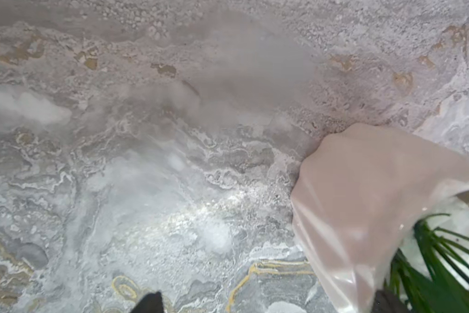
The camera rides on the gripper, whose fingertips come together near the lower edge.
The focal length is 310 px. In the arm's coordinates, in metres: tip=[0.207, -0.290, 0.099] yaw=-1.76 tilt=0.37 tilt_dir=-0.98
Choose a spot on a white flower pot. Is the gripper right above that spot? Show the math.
White flower pot: at (414, 173)
Where the gripper would land: (230, 191)
Error right in the picture ≈ 0.065 m
Error up in the picture ≈ 0.026 m
Picture right, in the arm's axes = (cos(yaw), sin(yaw)) = (cos(-1.76), sin(-1.76)) = (-0.188, -0.982)
Picture up, in the arm's axes = (-sin(yaw), cos(yaw)) = (0.982, -0.188)
Move = error right × picture right + error up × picture up = 0.065 × (-0.188, -0.982) + 0.026 × (0.982, -0.188) = (0.013, -0.069) m
Target = tip + move = (0.207, -0.290) + (0.013, -0.069) = (0.220, -0.359) m
Length of the move = √(0.013² + (-0.069)²) = 0.070 m
Lined up (within 0.02 m)? 0.070 ≥ 0.02, so no
